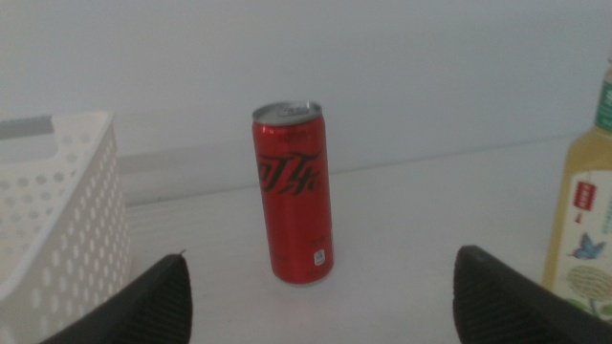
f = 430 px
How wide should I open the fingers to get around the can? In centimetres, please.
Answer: Roughly 5.0 centimetres.
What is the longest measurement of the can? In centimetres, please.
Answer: Roughly 15.1 centimetres.
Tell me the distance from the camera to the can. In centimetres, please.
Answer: Roughly 31.5 centimetres.
